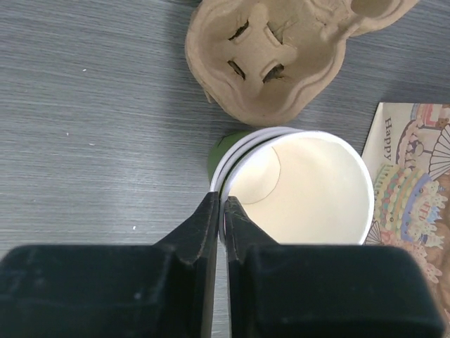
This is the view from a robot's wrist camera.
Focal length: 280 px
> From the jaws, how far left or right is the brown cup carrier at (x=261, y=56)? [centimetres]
I'd say 3.3 cm to the right.
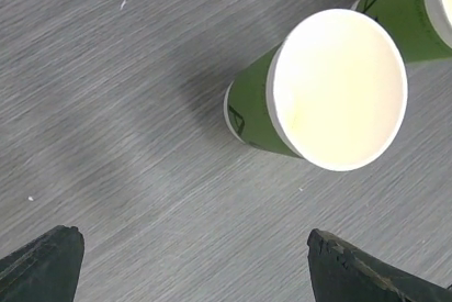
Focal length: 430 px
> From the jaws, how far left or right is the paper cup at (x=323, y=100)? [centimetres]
I'd say 9.0 cm to the right.
